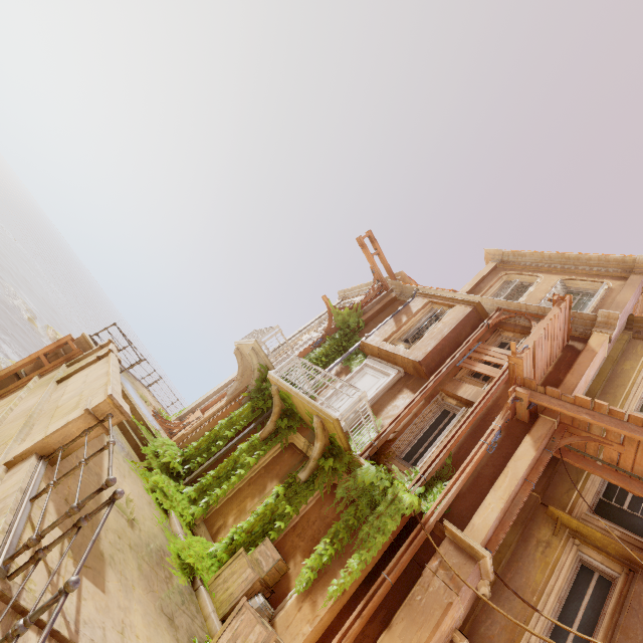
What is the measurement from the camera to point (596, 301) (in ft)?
38.0

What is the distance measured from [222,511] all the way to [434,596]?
236 inches

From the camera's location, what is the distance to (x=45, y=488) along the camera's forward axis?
12.6ft

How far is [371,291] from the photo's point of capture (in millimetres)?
15898

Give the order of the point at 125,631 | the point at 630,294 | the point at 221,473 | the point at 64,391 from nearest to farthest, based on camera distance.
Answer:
the point at 125,631
the point at 64,391
the point at 221,473
the point at 630,294

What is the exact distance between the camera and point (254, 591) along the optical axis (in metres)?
6.82

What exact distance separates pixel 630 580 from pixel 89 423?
11.0 m

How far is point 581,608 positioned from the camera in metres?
6.92

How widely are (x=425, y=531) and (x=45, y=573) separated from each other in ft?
21.2

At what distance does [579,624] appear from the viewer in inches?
266

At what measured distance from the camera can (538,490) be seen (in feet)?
27.9

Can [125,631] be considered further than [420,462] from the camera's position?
No

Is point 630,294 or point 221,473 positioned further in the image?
point 630,294

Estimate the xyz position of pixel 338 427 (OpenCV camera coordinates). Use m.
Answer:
(0.43, 2.77, 8.41)

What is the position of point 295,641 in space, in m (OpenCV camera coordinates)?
(-0.49, 6.10, 6.13)

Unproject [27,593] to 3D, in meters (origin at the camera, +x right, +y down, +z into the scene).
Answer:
(-2.72, 2.51, 2.97)

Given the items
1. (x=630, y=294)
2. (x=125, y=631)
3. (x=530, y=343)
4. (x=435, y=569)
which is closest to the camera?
(x=125, y=631)

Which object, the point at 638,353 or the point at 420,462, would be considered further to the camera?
the point at 638,353

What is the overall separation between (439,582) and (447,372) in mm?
6074

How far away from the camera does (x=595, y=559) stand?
24.2 feet

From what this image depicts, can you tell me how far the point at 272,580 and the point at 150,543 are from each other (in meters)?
2.87

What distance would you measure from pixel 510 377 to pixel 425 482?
3.65 m

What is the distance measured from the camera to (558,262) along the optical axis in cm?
1373
